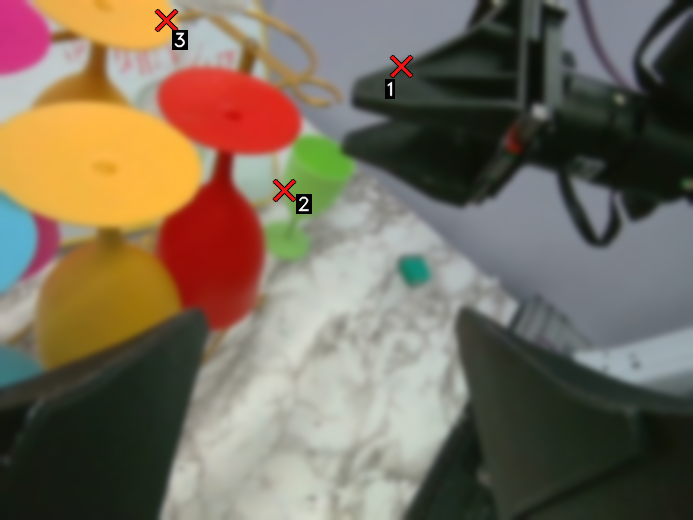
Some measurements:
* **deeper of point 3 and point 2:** Point 2
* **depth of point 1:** 21 cm
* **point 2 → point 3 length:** 32 cm
